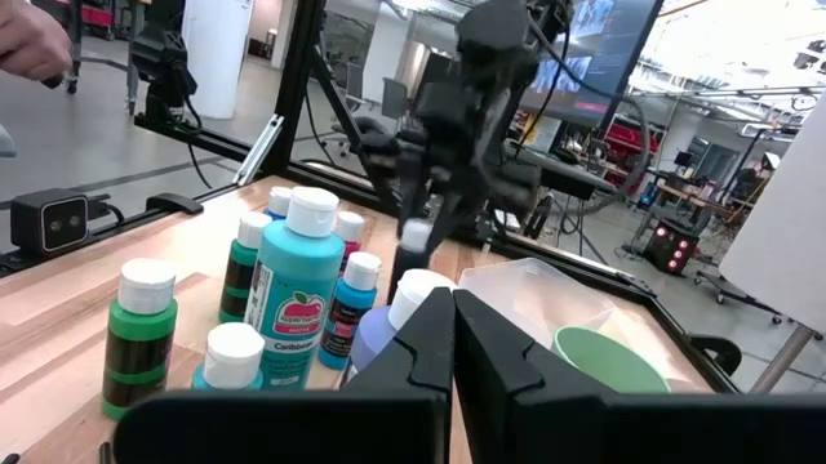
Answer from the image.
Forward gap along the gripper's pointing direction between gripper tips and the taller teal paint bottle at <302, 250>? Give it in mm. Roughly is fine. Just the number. 121
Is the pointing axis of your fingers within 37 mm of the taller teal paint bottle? no
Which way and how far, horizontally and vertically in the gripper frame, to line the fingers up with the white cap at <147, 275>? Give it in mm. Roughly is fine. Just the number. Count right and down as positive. (-160, 48)
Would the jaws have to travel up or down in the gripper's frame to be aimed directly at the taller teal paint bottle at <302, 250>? down
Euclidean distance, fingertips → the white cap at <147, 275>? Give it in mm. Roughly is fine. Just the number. 203
